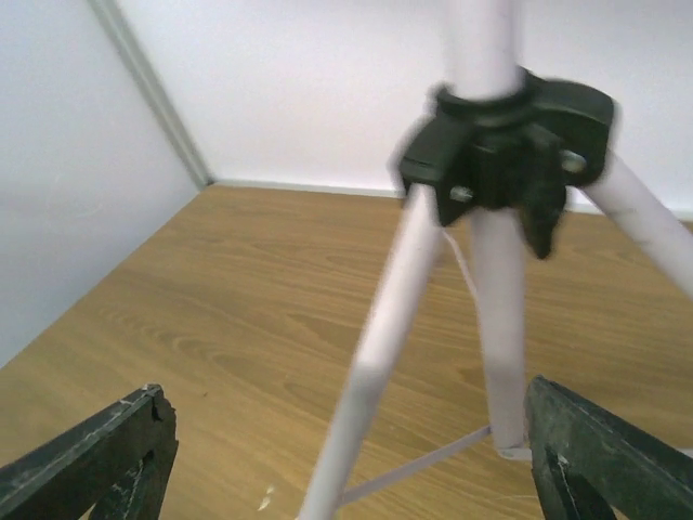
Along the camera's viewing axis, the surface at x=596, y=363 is 0.324 m out.
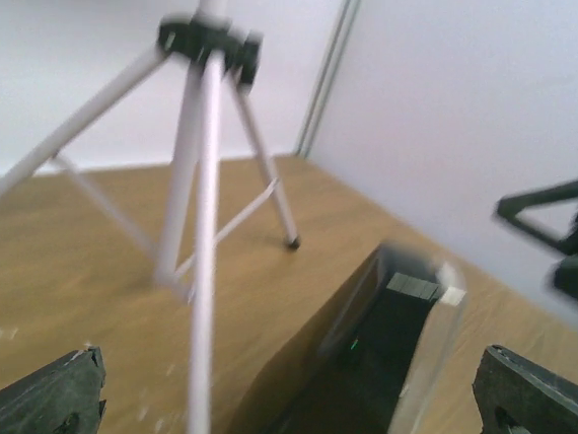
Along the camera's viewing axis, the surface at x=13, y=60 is 0.465 m out.
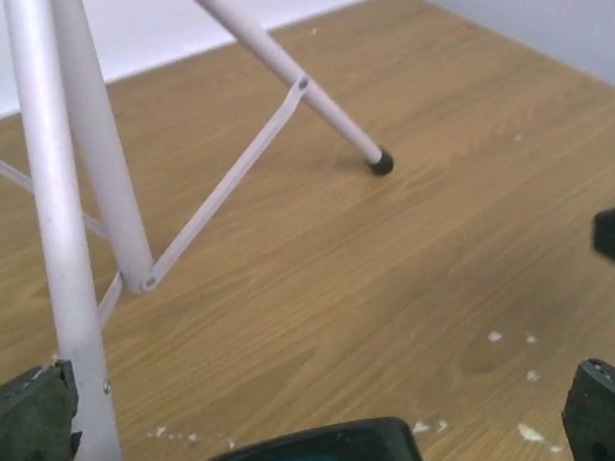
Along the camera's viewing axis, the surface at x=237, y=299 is 0.357 m out.
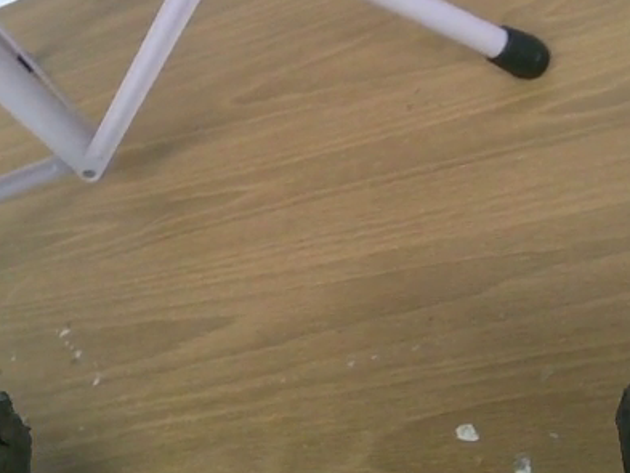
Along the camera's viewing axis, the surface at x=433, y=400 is 0.227 m out.
